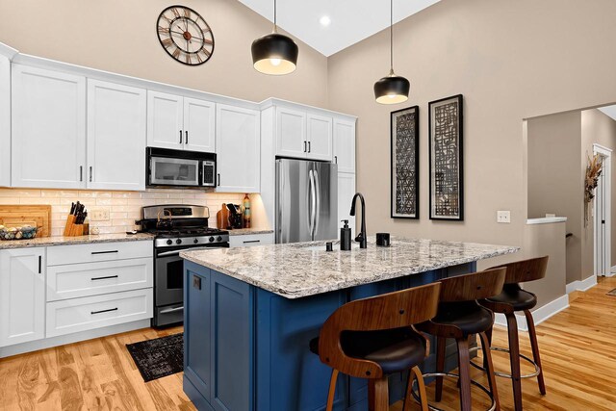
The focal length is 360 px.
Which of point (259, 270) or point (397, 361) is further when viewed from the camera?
point (259, 270)

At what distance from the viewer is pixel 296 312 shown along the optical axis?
66.8 inches

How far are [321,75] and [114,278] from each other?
4.16 metres

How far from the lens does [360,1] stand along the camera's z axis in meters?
4.37

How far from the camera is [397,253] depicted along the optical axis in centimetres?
223

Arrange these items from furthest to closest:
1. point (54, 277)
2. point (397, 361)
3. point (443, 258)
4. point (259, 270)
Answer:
point (54, 277) > point (443, 258) > point (259, 270) > point (397, 361)

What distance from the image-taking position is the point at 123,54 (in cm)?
390

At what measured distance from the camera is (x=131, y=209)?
392 cm

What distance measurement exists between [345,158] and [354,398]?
11.8 ft

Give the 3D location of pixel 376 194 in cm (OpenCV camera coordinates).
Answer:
(94, -14, 487)

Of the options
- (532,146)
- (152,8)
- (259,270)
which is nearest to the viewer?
(259,270)

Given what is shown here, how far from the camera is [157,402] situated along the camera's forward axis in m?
2.20

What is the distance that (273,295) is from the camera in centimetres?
161

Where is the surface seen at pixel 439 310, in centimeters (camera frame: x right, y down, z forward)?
(70, 56, 189)

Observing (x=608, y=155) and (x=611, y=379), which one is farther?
(x=608, y=155)

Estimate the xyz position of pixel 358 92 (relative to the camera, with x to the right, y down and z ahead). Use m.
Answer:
(0.73, -1.63, 5.17)

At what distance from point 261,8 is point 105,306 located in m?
4.09

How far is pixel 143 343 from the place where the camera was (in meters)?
3.13

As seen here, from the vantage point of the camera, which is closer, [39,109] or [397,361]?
[397,361]

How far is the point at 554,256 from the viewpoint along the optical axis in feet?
12.9

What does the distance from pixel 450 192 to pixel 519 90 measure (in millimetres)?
1182

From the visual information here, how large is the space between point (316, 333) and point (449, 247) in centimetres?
130

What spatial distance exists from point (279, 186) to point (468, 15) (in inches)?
110
